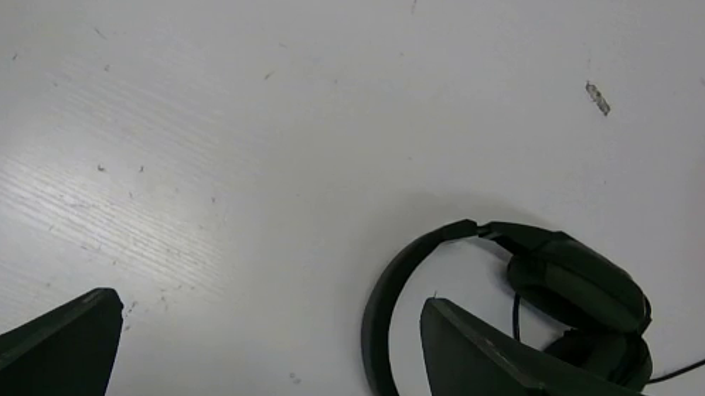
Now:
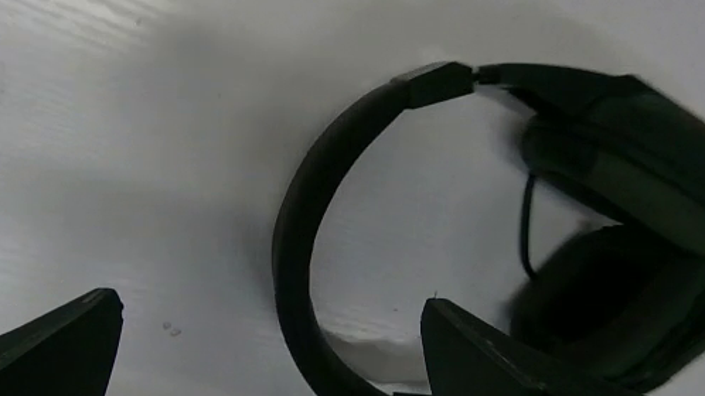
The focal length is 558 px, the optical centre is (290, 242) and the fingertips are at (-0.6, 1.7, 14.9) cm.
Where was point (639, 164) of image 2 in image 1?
[570, 272]
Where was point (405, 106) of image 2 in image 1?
[441, 240]
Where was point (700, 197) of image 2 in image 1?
[608, 292]
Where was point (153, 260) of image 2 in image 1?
[286, 333]
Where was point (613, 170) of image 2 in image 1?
[557, 273]
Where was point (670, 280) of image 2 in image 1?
[604, 347]
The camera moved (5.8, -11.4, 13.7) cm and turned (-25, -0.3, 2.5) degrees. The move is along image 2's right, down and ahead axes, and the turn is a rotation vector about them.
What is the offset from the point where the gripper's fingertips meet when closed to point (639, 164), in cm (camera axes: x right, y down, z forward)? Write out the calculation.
Match in image 1: (570, 272)
Lens distortion: small
Without the rotation = (570, 272) rotated by (25, 0.3, -2.5) degrees = (592, 3)
Parallax in y = 3 - 164 = -161 px
Pixels from centre = 3 - 242 = -239 px
Depth = (focal length * move down - pixels from centre * move ahead) / parallax = (558 * (-11.4) - (-239) * 13.7) / (-161) = (-6361.2 - (-3274.3)) / (-161) = -3086.9 / (-161) = 19.2 cm
Right of the camera ≈ 12.2 cm
Down from the camera ≈ -2.7 cm
From the fingertips = (right, down, depth) - fingertips = (12.2, -2.7, 19.2) - (-0.6, 1.7, 14.9) = (12.8, -4.4, 4.3) cm
If I closed now, would that point be between the fingertips? no
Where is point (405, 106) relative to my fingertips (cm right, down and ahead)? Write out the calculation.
Match in image 1: (441, 240)
Lens distortion: small
Without the rotation = (441, 240) rotated by (25, 0.3, -2.5) degrees = (455, -29)
Parallax in y = -29 - 106 = -135 px
Pixels from centre = -29 - 242 = -271 px
Depth = (focal length * move down - pixels from centre * move ahead) / parallax = (558 * (-11.4) - (-271) * 13.7) / (-135) = (-6361.2 - (-3712.7)) / (-135) = -2648.5 / (-135) = 19.6 cm
Right of the camera = (x - centre x) * depth / focal length = (405 - 290) * 19.6 / 558 = 4.0 cm
Down from the camera = (y - centre y) * depth / focal length = (106 - 242) * 19.6 / 558 = -4.8 cm
From the fingertips = (right, down, depth) - fingertips = (4.0, -4.8, 19.6) - (-0.6, 1.7, 14.9) = (4.6, -6.5, 4.7) cm
If I closed now, would that point be between the fingertips? no
